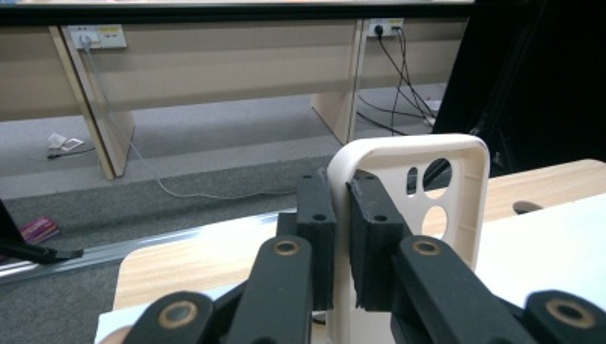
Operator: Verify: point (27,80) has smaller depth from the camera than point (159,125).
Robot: Yep
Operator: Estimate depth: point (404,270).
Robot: 7 centimetres
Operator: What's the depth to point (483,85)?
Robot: 136 centimetres
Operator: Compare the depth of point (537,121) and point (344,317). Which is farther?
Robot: Point (537,121)
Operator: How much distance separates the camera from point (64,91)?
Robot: 131 centimetres
